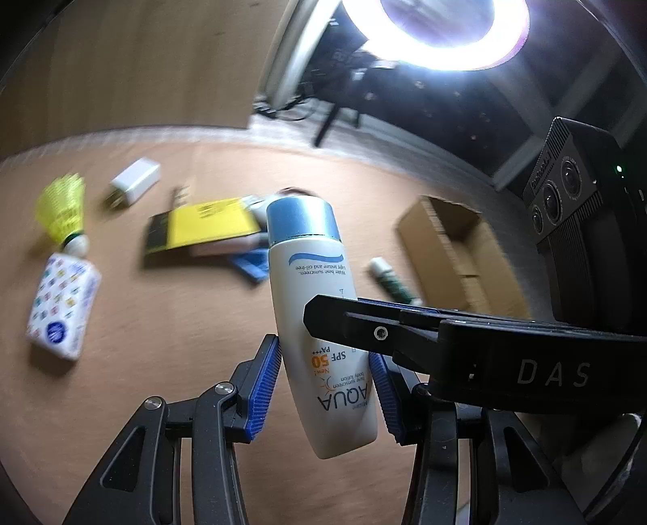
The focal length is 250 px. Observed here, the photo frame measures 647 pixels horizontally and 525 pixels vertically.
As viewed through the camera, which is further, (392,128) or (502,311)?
(392,128)

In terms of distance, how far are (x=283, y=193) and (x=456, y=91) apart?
0.59 meters

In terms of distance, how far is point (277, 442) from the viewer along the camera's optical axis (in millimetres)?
152

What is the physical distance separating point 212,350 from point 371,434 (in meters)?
0.13

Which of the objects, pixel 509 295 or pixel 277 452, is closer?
pixel 277 452

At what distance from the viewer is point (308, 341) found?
0.11 metres

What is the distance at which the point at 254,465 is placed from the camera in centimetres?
13.6

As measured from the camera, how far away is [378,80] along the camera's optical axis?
0.43m

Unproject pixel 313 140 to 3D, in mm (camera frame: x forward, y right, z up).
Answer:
(369, -18, 224)

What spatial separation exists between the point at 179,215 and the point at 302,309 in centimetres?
16.2

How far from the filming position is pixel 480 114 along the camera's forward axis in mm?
525

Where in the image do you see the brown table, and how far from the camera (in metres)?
(162, 384), 0.139 metres

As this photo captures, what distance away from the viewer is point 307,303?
0.12m

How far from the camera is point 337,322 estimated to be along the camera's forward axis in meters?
0.10

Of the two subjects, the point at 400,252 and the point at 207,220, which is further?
the point at 400,252

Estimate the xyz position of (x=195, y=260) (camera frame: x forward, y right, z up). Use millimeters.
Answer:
(197, -114, 13)

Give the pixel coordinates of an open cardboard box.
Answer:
(453, 242)

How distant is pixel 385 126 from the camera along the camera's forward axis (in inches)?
20.87

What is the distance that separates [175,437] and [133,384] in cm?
11.5
